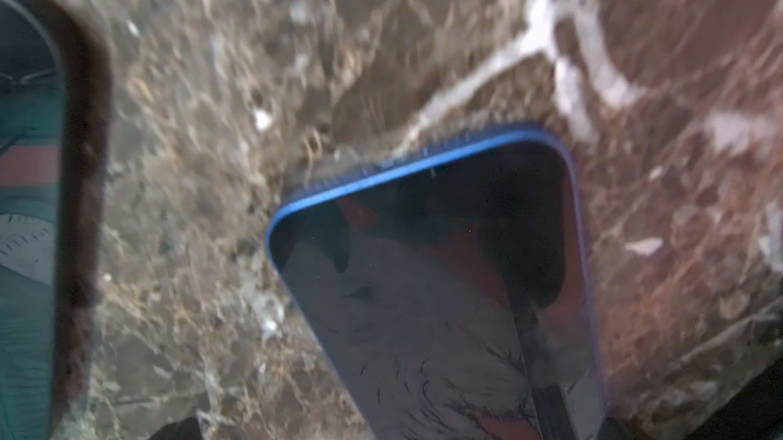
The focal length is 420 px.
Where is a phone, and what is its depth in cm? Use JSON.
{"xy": [429, 256], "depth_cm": 10.2}
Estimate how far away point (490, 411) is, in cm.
13.6
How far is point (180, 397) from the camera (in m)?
0.142
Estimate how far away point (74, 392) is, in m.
0.141
